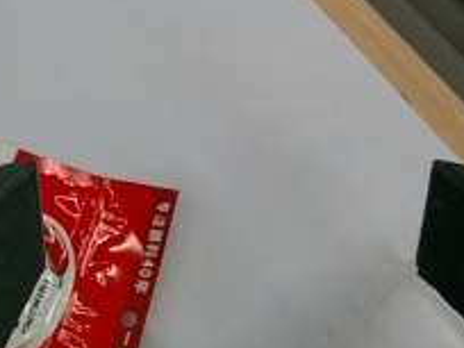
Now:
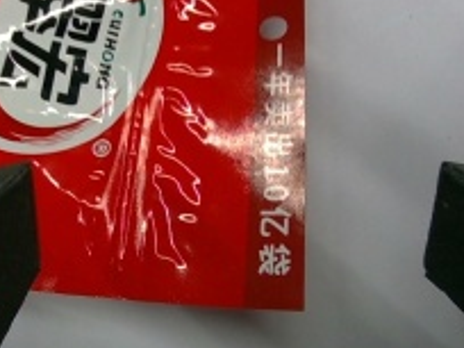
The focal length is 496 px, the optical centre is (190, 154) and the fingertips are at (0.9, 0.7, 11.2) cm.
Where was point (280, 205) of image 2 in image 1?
out of view
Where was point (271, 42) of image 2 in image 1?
[125, 329]
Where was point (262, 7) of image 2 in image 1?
[126, 304]
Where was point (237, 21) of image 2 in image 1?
[110, 309]
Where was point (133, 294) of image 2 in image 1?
out of view
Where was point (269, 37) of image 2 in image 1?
[124, 325]
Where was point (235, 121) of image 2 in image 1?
out of view
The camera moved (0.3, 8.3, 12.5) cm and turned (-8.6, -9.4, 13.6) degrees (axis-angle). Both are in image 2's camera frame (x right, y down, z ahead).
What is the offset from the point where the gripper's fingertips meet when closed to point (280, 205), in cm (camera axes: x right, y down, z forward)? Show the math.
Same point in image 1: out of view, so can't triangulate
Depth by eye ≈ 12.0 cm
Right of the camera = (x - centre x) * depth / focal length = (280 - 190) * 12.0 / 496 = 2.2 cm
Down from the camera = (y - centre y) * depth / focal length = (205 - 154) * 12.0 / 496 = 1.2 cm
Offset = (right, down, depth) - fingertips = (2.2, 1.2, 12.0) - (0.9, 0.7, 11.2) = (1.3, 0.5, 0.8) cm
Is that point where the fingertips would close? maybe
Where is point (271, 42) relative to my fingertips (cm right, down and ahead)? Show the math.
Same point in image 1: (125, 329)
Lens distortion: small
Corrected for the turn = (125, 329) rotated by (8.6, 9.4, -13.6) degrees = (240, 250)
Disparity in y = 250 - 42 = 208 px
Pixels from centre = 250 - 154 = 96 px
Depth = (focal length * move down - pixels from centre * move ahead) / disparity = (496 * 8.3 - 96 * 12.5) / 208 = (4116.8 - 1200) / 208 = 2916.8 / 208 = 14.0 cm
Right of the camera = (x - centre x) * depth / focal length = (271 - 190) * 14.0 / 496 = 2.3 cm
Down from the camera = (y - centre y) * depth / focal length = (42 - 154) * 14.0 / 496 = -3.2 cm
Offset = (right, down, depth) - fingertips = (2.3, -3.2, 14.0) - (0.9, 0.7, 11.2) = (1.4, -3.9, 2.8) cm
Is that point where the fingertips would close? no
